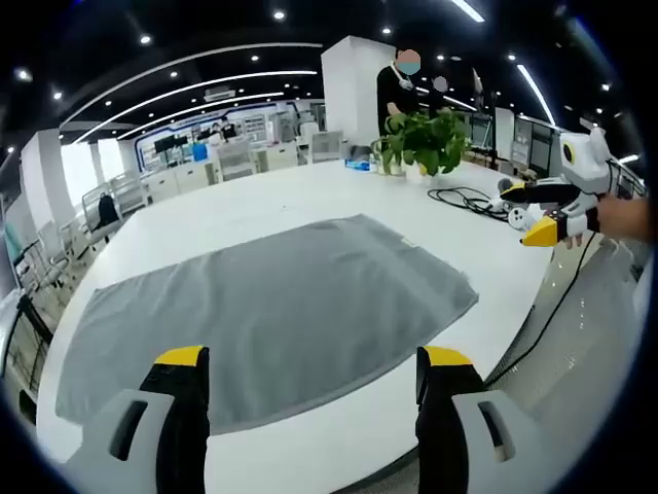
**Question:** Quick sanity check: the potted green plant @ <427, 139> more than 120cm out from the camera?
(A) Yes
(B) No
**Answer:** B

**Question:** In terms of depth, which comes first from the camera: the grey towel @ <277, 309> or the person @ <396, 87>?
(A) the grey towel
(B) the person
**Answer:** A

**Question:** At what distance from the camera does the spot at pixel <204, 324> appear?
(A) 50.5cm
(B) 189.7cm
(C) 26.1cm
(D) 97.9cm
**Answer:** C

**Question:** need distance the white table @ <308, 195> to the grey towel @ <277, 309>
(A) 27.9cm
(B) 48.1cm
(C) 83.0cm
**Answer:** B

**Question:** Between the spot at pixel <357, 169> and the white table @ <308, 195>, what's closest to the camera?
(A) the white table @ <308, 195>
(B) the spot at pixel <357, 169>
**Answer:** A

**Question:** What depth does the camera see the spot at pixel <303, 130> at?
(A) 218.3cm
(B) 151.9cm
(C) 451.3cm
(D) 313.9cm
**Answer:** D

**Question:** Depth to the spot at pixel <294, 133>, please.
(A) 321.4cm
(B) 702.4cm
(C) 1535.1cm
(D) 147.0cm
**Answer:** A

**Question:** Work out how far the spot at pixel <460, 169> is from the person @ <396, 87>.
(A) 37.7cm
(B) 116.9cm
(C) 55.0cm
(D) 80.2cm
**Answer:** D

